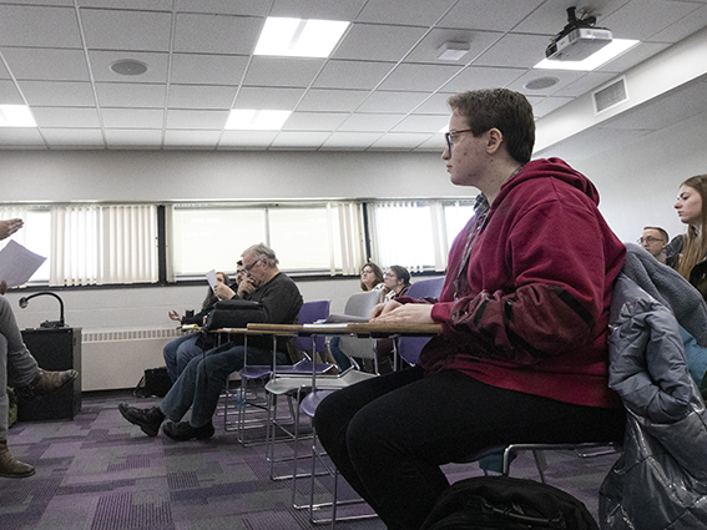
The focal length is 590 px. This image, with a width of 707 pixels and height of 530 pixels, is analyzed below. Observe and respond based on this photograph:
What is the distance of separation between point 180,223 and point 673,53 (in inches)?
199

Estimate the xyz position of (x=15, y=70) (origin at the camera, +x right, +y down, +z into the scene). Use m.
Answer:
(-2.58, -1.48, 4.22)

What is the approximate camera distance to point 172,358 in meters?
4.60

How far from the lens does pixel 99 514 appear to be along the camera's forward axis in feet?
7.16

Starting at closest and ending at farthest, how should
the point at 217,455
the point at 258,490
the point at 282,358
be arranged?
the point at 258,490 < the point at 217,455 < the point at 282,358

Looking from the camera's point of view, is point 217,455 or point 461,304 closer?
point 461,304

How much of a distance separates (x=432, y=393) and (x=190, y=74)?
4.11m

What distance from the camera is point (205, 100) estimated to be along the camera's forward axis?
5.13 metres

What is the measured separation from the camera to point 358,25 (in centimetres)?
407

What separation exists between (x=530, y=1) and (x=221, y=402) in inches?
163

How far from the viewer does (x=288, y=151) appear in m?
6.91

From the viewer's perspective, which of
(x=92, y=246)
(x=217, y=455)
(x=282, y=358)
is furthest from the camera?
(x=92, y=246)

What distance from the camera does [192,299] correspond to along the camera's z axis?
6484 millimetres

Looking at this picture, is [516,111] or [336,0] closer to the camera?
[516,111]

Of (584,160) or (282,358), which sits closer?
(282,358)

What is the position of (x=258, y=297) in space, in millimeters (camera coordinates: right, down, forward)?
(-610, 204, 3705)

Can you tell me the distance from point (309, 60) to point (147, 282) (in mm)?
3268

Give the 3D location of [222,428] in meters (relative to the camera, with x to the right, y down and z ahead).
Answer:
(-0.91, 1.13, 4.03)

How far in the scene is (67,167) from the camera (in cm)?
619

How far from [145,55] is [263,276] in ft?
6.28

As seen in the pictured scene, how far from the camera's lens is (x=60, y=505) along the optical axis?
90.4 inches

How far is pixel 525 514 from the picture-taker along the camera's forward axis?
1.01 metres

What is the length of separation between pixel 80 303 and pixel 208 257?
4.85 ft
